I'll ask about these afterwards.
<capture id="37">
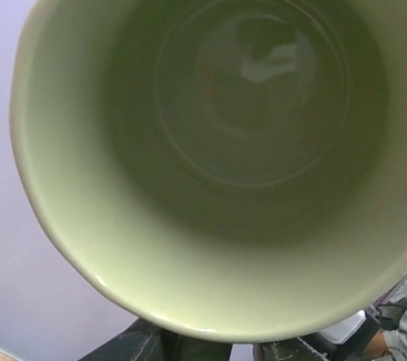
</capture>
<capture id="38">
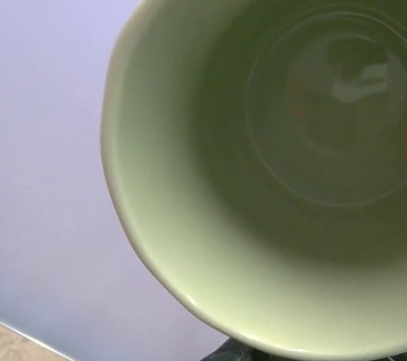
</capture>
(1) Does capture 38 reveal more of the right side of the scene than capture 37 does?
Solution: No.
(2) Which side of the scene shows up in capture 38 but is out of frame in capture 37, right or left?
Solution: Left.
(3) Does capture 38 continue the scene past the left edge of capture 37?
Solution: Yes.
